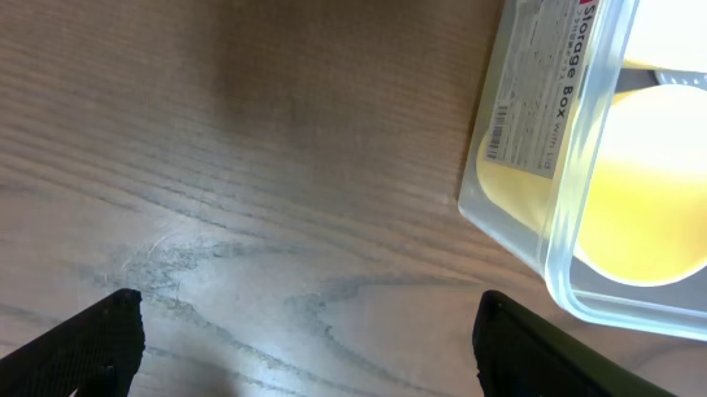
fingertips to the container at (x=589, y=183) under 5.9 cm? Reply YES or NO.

NO

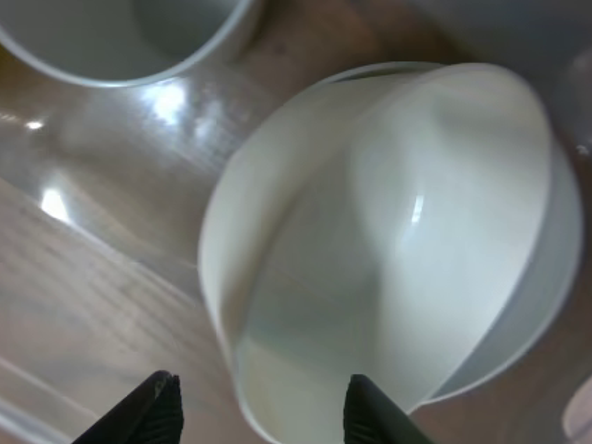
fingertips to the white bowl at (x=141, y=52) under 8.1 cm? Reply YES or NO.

NO

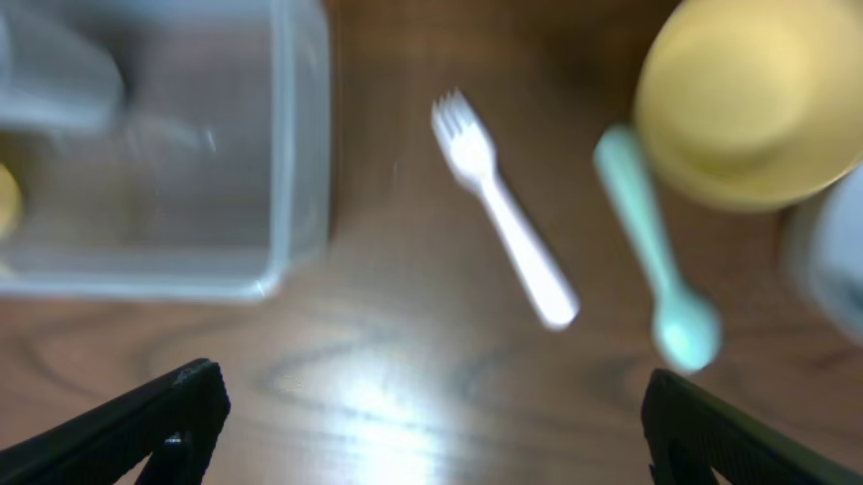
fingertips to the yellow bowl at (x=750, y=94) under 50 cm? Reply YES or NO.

YES

